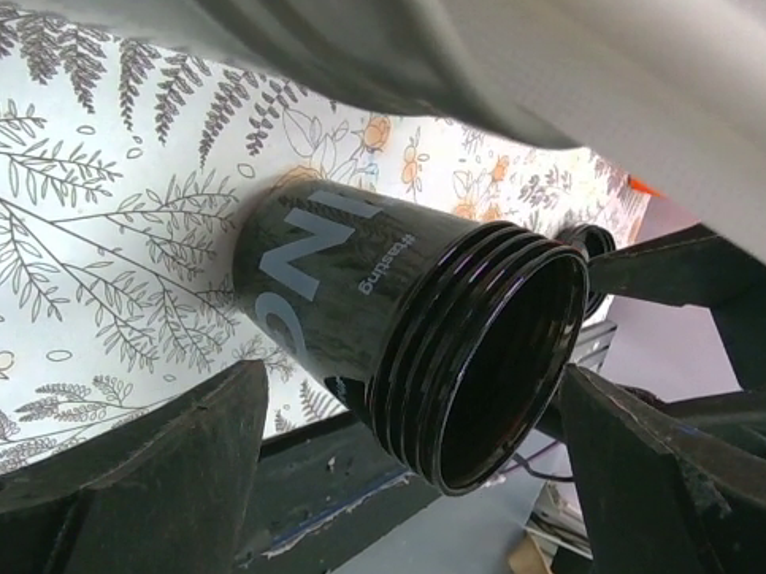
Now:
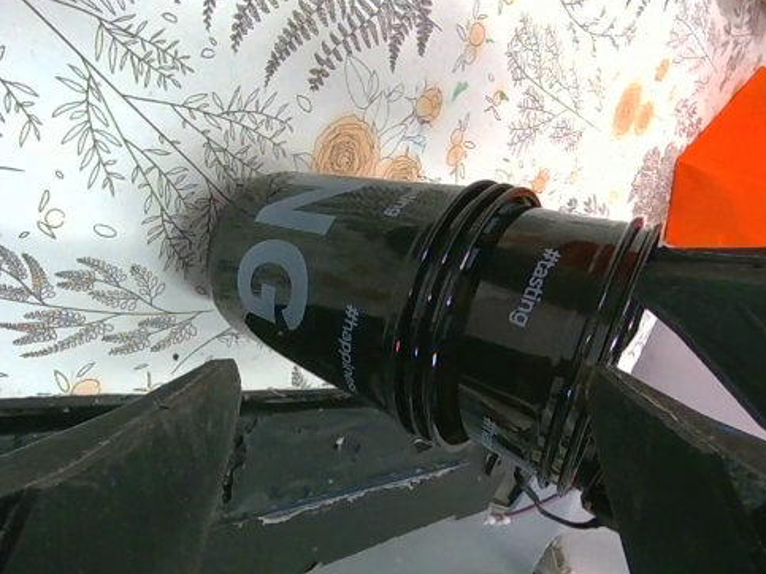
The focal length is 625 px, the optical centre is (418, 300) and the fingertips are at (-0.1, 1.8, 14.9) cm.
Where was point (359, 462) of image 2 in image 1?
[353, 474]
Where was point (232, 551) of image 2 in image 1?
out of view
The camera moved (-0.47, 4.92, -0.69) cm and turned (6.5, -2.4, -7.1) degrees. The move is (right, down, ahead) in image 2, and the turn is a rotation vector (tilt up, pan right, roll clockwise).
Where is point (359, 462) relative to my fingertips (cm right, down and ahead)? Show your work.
In image 1: (353, 474)
Lens distortion: small
With the camera's turn undone = (353, 474) rotated by (-6.5, 2.4, 7.1) degrees = (351, 544)
Disparity in y = 544 - 462 = 82 px
Pixels from centre = 544 - 300 = 244 px
Depth = (focal length · move down - pixels from centre · move ahead) / disparity = (625 · 4.92 - 244 · (-0.69)) / 82 = (3075 - (-168.36)) / 82 = 3243.36 / 82 = 39.6 cm
Right of the camera = (x - centre x) · depth / focal length = (359 - 418) · 39.6 / 625 = -3.7 cm
Down from the camera = (y - centre y) · depth / focal length = (462 - 300) · 39.6 / 625 = 10.3 cm
Offset = (right, down, depth) - fingertips = (-3.7, 10.3, 39.6) - (-0.1, 1.8, 14.9) = (-3.6, 8.5, 24.7) cm
Between the fingers? no
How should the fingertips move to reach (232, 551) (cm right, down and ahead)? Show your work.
In image 1: out of view, so can't triangulate
Estimated depth ≈ 32.8 cm
Right of the camera ≈ -9.9 cm
Down from the camera ≈ 13.3 cm
Offset = (right, down, depth) - fingertips = (-9.9, 13.3, 32.8) - (-0.1, 1.8, 14.9) = (-9.8, 11.5, 17.9) cm
Between the fingers? no
